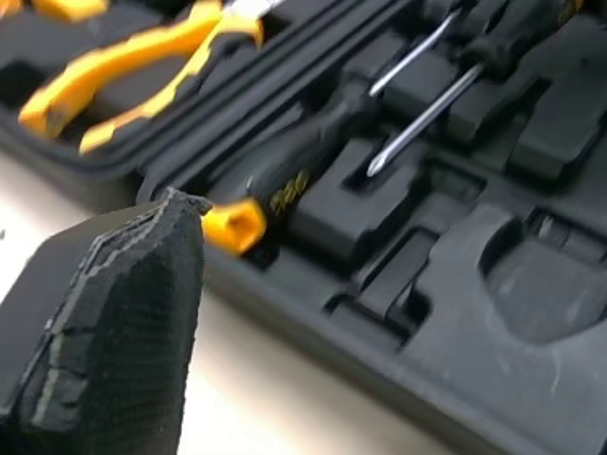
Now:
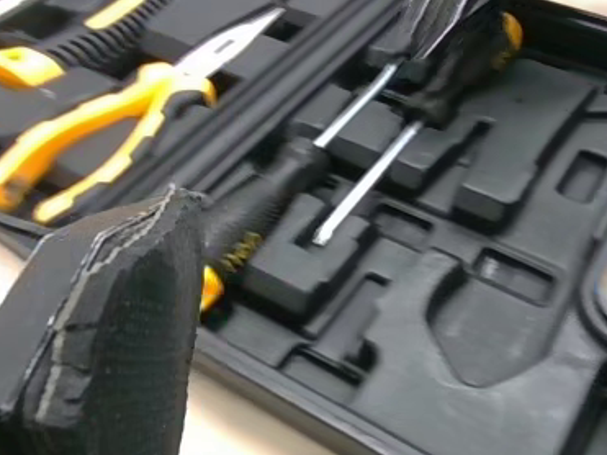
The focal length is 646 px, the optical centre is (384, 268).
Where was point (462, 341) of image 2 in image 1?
[516, 298]
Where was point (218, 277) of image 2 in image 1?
[263, 217]
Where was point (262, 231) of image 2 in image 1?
[311, 173]
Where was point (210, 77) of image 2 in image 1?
[259, 18]
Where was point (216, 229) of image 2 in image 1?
[262, 171]
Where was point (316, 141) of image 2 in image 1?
[368, 88]
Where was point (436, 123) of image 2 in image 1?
[493, 77]
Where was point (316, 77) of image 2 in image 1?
[369, 24]
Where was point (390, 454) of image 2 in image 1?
[443, 404]
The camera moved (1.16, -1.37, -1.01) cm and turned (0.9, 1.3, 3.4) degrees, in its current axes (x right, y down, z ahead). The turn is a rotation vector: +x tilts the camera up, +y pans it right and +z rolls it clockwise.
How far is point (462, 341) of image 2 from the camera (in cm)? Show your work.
In image 1: (516, 298)
Lens distortion: small
With the camera's turn undone = (516, 298) rotated by (-0.9, -1.3, -3.4) degrees = (503, 301)
Parallax in x = 503 - 462 = 41 px
Pixels from centre = 503 - 384 = 119 px
Depth = (focal length * move right - pixels from centre * move ahead) / parallax = (646 * 1.16 - 119 * (-1.01)) / 41 = (749.36 - (-120.19)) / 41 = 869.55 / 41 = 21.2 cm
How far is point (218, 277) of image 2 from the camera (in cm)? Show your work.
In image 1: (263, 217)
Lens distortion: small
With the camera's turn undone = (263, 217) rotated by (-0.9, -1.3, -3.4) degrees = (245, 235)
Parallax in y = 235 - 277 = -42 px
Pixels from centre = 235 - 268 = -33 px
Depth = (focal length * move down - pixels from centre * move ahead) / parallax = (646 * (-1.37) - (-33) * (-1.01)) / (-42) = (-885.02 - 33.33) / (-42) = -918.35 / (-42) = 21.9 cm
